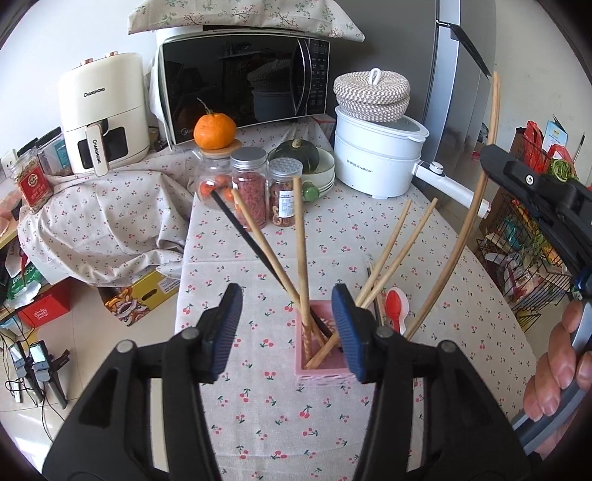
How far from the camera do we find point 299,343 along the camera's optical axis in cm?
18.3

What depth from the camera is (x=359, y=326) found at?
8.2cm

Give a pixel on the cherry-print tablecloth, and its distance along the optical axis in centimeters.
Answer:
(259,400), 21.6 centimeters

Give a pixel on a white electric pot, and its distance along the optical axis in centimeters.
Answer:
[377, 155], 43.3 centimeters

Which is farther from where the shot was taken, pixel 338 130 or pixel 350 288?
pixel 338 130

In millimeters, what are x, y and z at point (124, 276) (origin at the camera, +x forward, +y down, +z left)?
(504, 122, 443)

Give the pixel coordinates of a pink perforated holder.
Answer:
[322, 365]

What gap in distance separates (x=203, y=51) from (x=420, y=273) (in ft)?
2.016

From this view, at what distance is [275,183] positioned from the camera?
0.376m

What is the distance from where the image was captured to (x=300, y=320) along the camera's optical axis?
200 mm

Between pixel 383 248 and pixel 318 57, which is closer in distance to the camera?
pixel 383 248

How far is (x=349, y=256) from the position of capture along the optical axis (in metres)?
0.389

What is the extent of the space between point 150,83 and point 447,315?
78.3 centimetres

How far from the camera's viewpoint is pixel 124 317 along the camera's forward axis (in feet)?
1.690

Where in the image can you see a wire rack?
(518,266)

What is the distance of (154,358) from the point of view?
65mm

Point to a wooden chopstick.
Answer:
(300, 252)

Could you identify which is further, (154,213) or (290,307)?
(154,213)

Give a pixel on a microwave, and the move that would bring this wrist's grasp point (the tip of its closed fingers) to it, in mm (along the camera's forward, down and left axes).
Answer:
[244, 74], offset (300, -402, 96)

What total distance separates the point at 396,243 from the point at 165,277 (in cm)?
60.8

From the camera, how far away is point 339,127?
0.479m

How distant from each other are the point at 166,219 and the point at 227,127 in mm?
286

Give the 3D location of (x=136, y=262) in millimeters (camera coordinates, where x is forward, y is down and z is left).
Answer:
(518, 83, 405)
